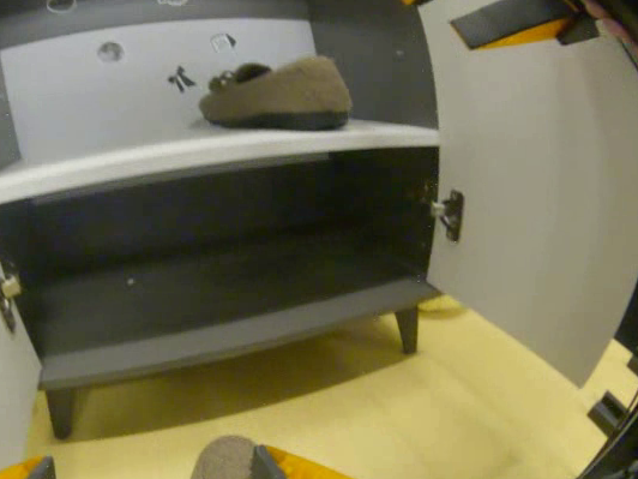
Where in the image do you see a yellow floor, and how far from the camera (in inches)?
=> (455, 408), 18.1 inches
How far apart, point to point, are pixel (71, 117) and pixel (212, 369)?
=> 17.9 inches.
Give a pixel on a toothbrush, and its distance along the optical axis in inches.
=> Not in view.
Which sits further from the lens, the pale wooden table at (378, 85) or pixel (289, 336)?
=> Not found.
